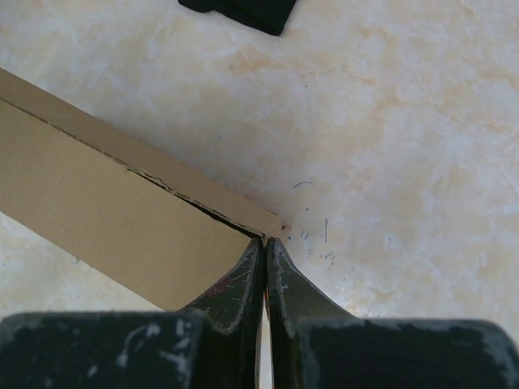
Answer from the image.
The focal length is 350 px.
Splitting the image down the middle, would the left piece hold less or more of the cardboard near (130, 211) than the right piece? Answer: more
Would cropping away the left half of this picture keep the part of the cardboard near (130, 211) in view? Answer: no
